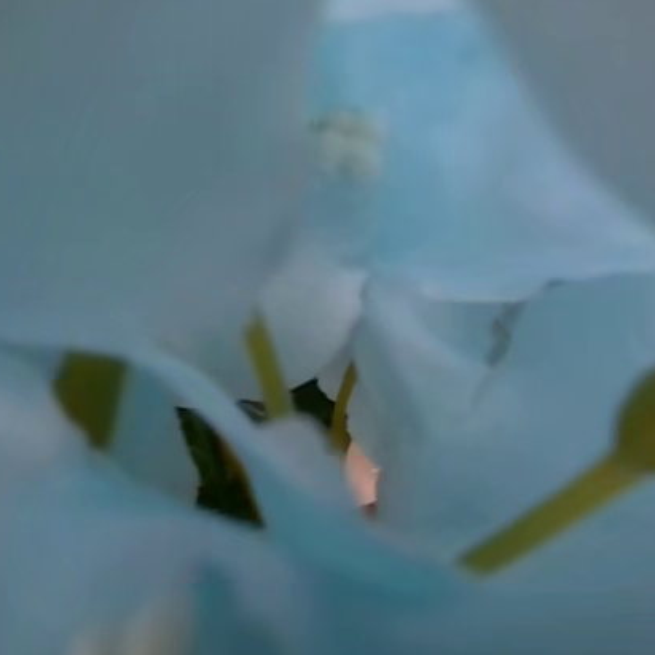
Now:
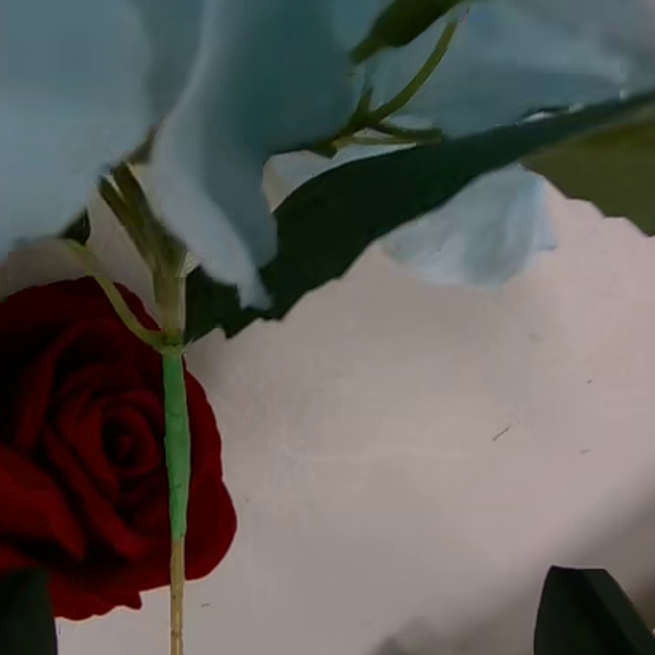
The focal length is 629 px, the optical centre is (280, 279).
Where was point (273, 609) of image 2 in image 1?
out of view
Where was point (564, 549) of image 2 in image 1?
out of view
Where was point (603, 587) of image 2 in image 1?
out of view
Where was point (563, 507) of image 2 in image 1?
out of view
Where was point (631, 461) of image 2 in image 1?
out of view
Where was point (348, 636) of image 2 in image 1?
out of view
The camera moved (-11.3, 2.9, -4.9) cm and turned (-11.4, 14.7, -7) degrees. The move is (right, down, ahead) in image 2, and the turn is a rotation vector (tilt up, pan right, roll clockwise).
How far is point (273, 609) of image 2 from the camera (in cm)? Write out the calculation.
Match in image 1: out of view, so can't triangulate
Estimated depth ≈ 21.9 cm
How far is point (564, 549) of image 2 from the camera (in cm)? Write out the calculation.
Match in image 1: out of view, so can't triangulate
Estimated depth ≈ 21.7 cm
